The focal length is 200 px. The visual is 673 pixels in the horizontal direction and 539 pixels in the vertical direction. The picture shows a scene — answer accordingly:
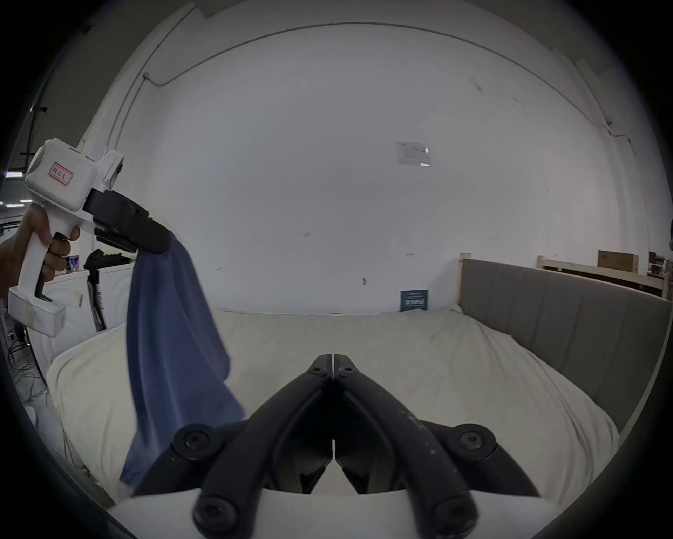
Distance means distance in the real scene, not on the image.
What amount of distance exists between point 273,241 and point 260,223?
0.473 feet

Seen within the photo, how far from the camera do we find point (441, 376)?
0.472 m

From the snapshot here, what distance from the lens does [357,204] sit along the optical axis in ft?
3.679

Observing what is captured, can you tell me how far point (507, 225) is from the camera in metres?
1.043

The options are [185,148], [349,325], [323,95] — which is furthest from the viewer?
[185,148]

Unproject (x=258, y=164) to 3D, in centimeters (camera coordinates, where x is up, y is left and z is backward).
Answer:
(69.3, 51.8, -113.0)

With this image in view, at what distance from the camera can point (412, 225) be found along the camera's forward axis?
1.110 m

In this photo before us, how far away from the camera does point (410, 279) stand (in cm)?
114.7

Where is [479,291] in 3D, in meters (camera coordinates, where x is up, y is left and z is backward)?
(-0.106, -0.697, -0.809)

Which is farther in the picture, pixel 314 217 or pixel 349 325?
pixel 314 217

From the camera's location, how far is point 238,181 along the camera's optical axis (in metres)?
1.153

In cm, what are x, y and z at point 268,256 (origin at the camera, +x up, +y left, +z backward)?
(8.3, 42.5, -119.6)

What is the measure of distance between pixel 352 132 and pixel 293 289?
1.062m

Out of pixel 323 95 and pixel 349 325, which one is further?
pixel 323 95

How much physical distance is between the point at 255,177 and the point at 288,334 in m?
0.990

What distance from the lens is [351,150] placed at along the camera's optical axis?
1.081 m

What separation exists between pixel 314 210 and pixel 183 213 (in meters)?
1.071

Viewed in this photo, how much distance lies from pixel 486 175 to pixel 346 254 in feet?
3.728

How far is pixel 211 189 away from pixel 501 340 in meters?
1.837

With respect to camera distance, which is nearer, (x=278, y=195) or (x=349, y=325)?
(x=349, y=325)

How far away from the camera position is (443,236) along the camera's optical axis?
1102mm

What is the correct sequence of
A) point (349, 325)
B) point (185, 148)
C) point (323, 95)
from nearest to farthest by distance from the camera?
point (349, 325) < point (323, 95) < point (185, 148)

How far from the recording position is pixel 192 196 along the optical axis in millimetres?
1191
